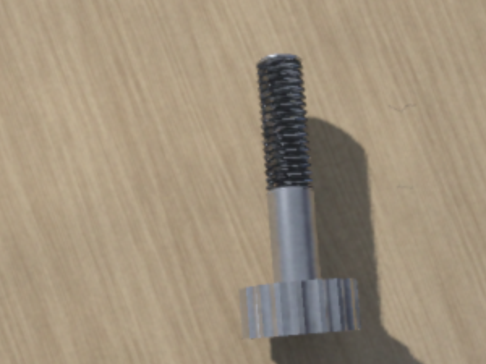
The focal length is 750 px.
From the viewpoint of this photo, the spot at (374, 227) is 0.200m away.
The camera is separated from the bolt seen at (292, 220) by 0.176m.
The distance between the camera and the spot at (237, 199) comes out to 0.196m.
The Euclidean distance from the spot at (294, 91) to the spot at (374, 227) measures 0.044m.
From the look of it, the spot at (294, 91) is 0.185m from the camera.
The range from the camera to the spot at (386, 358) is 0.193m.
